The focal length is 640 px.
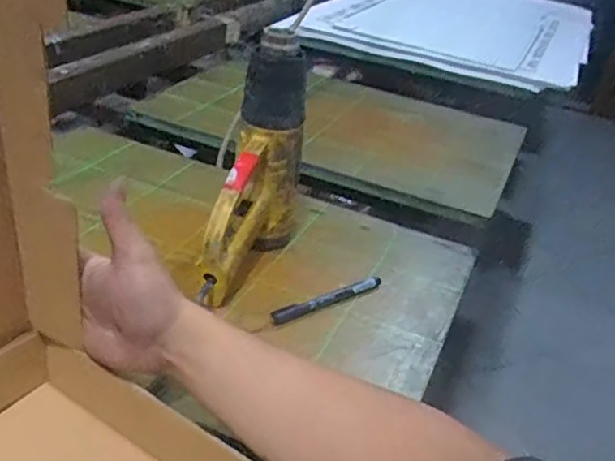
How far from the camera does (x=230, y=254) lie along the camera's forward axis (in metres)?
0.614

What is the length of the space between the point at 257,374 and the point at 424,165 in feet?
3.071

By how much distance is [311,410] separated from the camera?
1.215 ft

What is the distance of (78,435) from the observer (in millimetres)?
446

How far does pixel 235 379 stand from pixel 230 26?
1294 millimetres

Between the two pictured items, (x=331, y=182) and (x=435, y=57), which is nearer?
(x=331, y=182)

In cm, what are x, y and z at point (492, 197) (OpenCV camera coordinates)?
(31.4, -5.6, 108.0)

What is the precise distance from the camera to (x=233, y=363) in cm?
38.7

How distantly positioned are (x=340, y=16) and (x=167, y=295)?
72.74 inches

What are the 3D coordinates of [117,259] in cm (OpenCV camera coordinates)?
(-11.8, 1.8, 39.4)

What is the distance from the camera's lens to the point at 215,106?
111.6 cm

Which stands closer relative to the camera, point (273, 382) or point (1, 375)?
point (273, 382)

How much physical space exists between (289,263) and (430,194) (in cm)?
68.0

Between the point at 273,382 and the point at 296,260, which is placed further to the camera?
the point at 296,260

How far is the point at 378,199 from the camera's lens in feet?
3.123

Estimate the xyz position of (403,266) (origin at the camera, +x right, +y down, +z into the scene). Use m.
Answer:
(0.109, 0.041, 0.720)

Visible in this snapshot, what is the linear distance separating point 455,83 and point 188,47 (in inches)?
32.81

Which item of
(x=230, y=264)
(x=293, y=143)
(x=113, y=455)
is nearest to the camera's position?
(x=113, y=455)

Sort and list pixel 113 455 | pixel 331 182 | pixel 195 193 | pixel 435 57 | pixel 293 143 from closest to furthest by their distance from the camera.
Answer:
pixel 113 455 → pixel 293 143 → pixel 195 193 → pixel 331 182 → pixel 435 57

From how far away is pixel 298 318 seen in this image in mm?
627

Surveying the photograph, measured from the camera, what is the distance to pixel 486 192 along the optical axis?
1093 millimetres

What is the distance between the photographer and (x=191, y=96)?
113.8cm

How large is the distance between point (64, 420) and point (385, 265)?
39.1 centimetres
